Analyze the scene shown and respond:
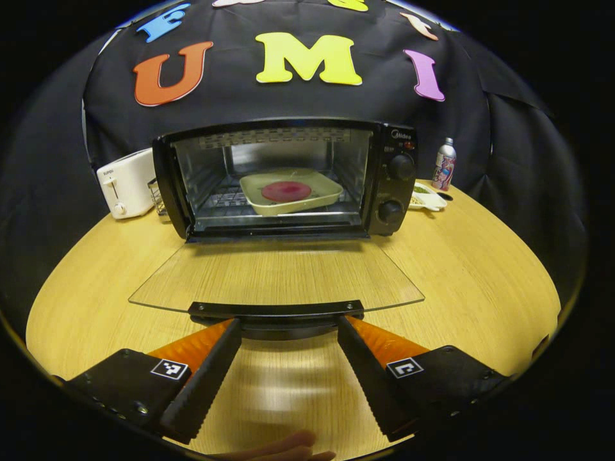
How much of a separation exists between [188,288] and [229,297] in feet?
0.202

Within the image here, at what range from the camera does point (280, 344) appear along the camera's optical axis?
0.543 ft

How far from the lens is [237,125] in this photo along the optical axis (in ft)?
0.627

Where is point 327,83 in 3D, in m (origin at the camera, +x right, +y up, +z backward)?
(0.077, 0.523, -0.482)

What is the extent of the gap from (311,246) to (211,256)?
148mm

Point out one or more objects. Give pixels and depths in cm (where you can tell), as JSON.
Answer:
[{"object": "white toaster", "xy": [126, 183], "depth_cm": 30.5}, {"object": "pale square tray", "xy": [291, 196], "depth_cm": 29.5}, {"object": "glass door", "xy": [277, 274]}, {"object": "can", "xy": [444, 164], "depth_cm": 45.7}, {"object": "wooden table", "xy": [478, 269]}, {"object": "small dish", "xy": [427, 197], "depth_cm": 42.4}]

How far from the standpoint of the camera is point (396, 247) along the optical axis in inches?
11.65

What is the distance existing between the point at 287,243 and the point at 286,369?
201mm

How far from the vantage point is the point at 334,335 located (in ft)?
0.577

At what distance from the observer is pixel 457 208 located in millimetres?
423

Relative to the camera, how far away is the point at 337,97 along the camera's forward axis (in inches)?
20.04

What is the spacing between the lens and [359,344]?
0.098 m

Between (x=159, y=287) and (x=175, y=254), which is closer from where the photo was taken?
(x=159, y=287)

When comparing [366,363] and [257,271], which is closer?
[366,363]

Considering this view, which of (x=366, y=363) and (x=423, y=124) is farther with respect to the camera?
(x=423, y=124)

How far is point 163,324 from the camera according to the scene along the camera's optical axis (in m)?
0.167

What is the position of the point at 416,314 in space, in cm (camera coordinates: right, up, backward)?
(12.7, -10.6, -19.3)

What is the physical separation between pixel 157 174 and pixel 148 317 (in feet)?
0.686
